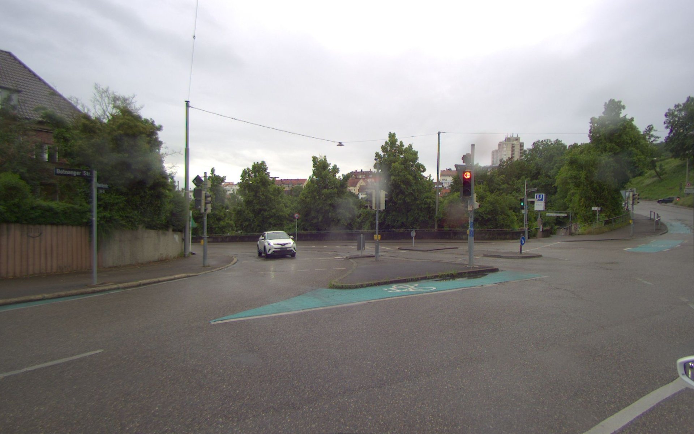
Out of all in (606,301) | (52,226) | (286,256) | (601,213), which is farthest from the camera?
(601,213)

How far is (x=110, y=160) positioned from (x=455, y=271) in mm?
12523

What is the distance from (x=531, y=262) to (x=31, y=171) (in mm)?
23183

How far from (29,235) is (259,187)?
33.2 m

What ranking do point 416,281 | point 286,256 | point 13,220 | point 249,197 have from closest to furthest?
point 416,281, point 13,220, point 286,256, point 249,197

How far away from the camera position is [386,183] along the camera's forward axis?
36.5 metres

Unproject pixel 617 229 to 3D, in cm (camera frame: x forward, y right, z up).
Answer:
(2862, 2155, -74)

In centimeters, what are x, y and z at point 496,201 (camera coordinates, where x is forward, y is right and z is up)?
(3121, 1289, 152)

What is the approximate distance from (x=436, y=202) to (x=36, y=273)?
27955 mm

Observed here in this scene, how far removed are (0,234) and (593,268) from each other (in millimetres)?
18017

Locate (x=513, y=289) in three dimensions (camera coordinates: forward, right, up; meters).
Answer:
(8.01, 3.68, -1.51)

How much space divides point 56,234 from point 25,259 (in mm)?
1154

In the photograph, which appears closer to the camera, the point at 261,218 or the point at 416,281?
the point at 416,281

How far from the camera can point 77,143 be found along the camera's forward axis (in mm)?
11746

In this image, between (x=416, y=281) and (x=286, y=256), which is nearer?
(x=416, y=281)

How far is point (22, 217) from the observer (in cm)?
1104

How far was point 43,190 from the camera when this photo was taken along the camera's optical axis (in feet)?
58.6

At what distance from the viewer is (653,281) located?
28.9ft

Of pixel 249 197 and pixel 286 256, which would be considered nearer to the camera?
pixel 286 256

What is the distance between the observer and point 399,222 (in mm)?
35710

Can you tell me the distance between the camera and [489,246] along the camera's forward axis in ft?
66.6

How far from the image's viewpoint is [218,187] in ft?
163

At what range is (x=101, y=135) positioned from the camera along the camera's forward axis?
12489mm
